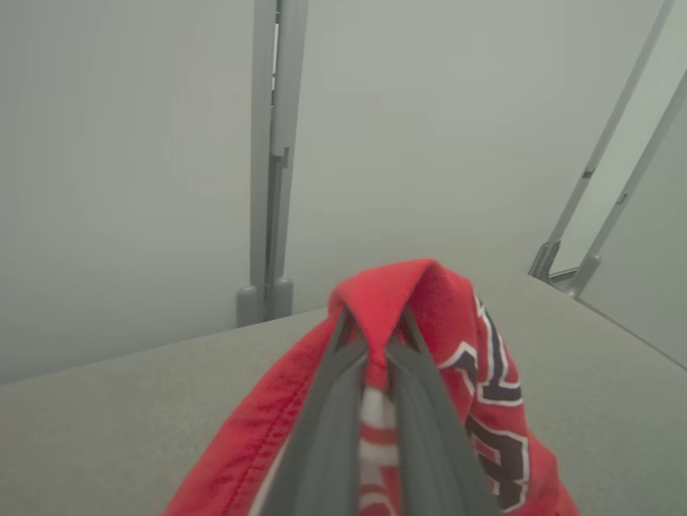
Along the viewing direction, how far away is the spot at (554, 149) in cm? 91.5 centimeters.
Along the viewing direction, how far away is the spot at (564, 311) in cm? 54.4 centimeters.
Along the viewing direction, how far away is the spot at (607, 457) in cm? 30.9 centimeters.
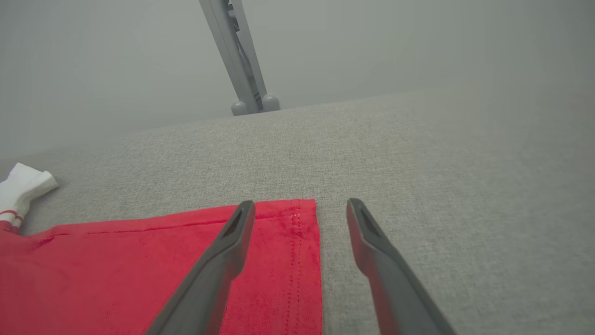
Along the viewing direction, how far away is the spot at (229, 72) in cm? 48.6 centimeters.
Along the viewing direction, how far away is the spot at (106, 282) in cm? 13.6 centimeters.
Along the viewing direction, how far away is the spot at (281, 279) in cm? 12.1 centimeters.
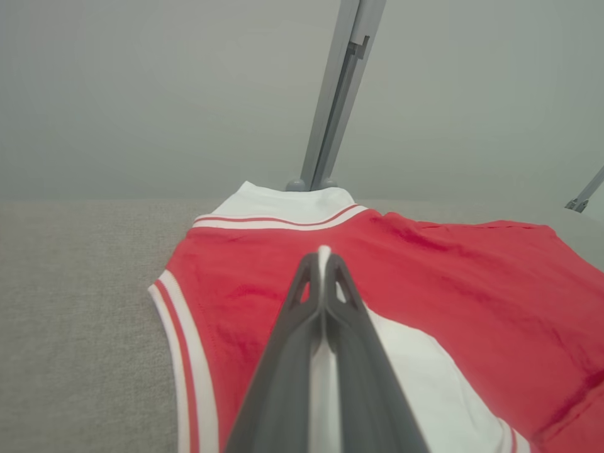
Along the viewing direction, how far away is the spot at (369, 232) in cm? 26.2 centimeters.
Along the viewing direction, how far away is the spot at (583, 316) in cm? 22.3 centimeters.
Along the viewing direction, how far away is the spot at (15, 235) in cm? 20.4 centimeters.
